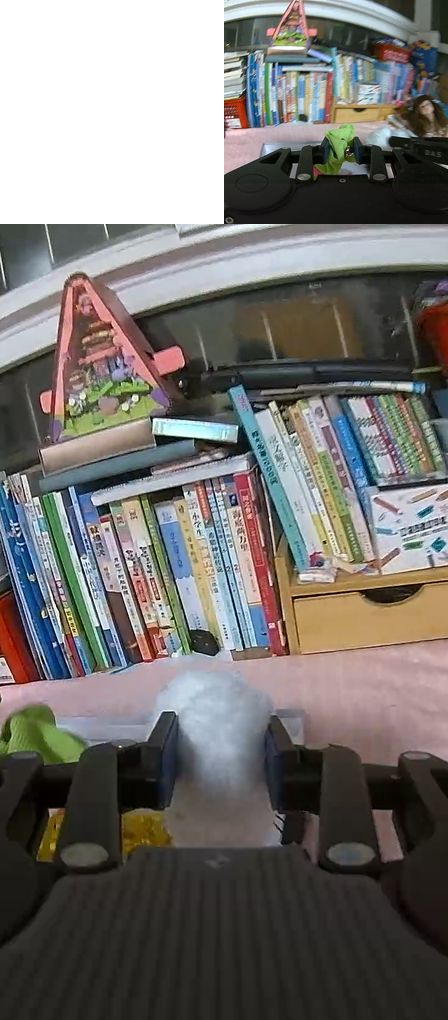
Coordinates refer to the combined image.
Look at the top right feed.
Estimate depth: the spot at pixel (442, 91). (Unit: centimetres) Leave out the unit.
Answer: 61.5
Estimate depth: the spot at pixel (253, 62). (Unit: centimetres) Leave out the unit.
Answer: 36.1
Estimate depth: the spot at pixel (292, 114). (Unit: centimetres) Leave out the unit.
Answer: 54.5
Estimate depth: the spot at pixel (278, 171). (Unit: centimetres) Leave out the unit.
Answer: 6.2
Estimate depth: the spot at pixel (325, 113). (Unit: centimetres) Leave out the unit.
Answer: 57.1
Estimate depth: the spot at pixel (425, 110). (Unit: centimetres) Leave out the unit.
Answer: 46.7
